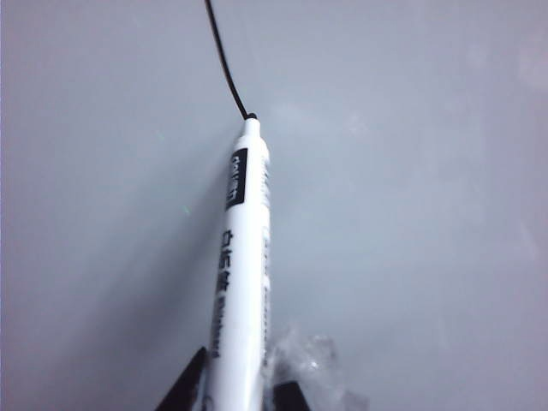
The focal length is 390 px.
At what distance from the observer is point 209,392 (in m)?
0.080

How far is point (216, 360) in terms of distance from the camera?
82mm
